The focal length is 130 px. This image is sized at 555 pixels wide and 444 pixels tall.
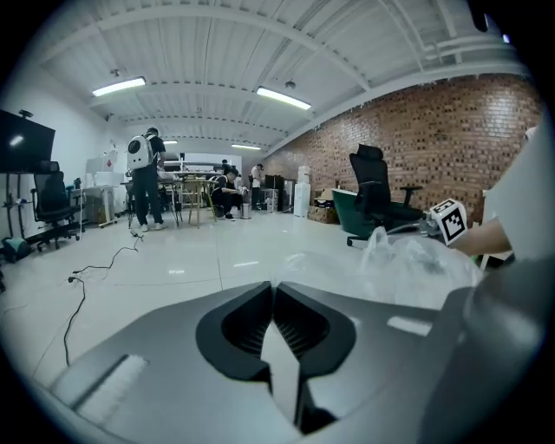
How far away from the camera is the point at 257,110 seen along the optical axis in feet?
9.784

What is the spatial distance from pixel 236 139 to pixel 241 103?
7.158 ft

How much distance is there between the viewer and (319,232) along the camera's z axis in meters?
1.796

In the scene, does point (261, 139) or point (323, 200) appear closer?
point (323, 200)

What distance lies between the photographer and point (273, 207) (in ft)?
14.264

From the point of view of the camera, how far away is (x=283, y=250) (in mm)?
1168

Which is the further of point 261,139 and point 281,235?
point 261,139

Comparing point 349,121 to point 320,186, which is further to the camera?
point 320,186

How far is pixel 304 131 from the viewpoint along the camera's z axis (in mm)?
3366

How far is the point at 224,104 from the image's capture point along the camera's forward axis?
8.658ft

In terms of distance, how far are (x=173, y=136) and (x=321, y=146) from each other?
5362mm

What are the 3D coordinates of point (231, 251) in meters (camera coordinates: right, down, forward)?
(-0.360, 0.270, 1.099)

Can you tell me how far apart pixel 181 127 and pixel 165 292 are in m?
5.230

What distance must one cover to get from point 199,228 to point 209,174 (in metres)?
3.672

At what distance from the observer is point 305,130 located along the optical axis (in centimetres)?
332.9

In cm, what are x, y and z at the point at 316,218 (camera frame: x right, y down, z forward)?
(91.3, -4.6, 270.9)

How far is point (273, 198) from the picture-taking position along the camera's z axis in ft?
14.376

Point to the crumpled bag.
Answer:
[408,265]
